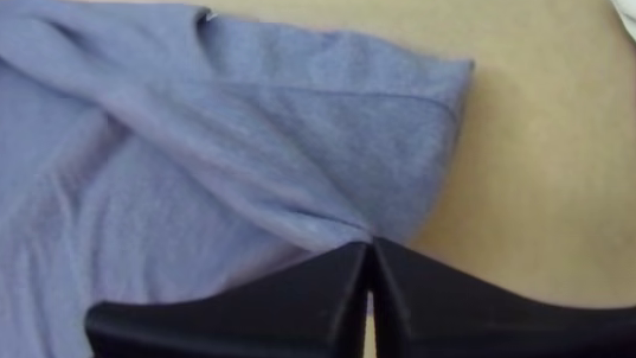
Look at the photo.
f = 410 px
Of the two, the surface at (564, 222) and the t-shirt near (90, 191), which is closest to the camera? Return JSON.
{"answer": "surface at (564, 222)"}
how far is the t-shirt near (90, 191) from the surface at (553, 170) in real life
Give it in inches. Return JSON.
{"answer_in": 11.3}
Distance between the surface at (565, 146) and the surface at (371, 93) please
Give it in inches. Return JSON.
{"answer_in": 4.6}
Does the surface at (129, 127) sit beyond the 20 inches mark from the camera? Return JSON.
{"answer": false}
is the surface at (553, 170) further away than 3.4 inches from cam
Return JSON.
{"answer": true}
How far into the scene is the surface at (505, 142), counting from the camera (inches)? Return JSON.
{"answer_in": 8.2}
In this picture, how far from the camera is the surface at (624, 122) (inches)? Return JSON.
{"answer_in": 7.8}
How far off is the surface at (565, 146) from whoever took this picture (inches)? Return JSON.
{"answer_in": 8.0}
